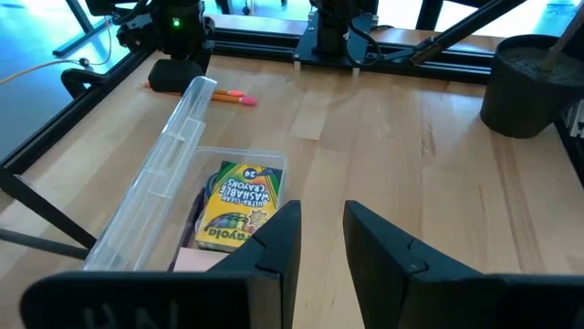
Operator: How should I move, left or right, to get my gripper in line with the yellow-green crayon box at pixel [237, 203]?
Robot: left
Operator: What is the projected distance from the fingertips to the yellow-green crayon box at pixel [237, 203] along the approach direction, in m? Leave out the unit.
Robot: 0.179
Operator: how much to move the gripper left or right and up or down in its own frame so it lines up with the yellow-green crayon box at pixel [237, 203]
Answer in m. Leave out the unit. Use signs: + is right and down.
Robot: [-0.070, 0.085]
